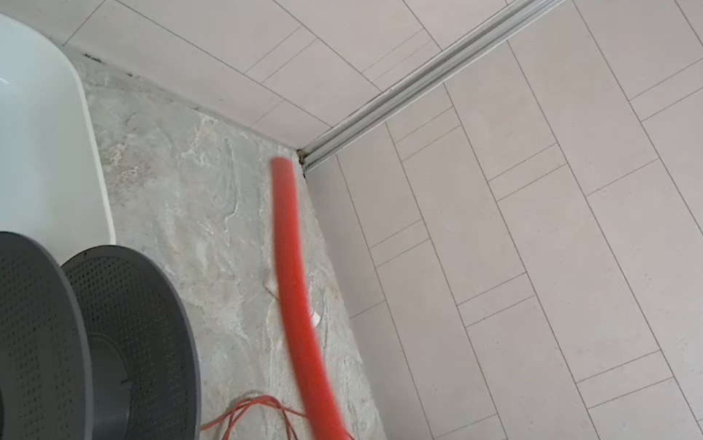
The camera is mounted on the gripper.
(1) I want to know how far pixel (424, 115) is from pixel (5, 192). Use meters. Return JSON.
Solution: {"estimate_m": 0.638}
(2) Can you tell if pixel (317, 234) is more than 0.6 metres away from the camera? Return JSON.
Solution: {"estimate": true}
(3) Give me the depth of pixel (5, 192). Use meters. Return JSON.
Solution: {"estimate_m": 0.474}
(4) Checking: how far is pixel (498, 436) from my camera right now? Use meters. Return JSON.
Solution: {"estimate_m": 0.768}
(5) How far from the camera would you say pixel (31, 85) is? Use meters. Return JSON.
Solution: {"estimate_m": 0.517}
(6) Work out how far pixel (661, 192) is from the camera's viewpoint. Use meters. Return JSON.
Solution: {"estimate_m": 0.689}
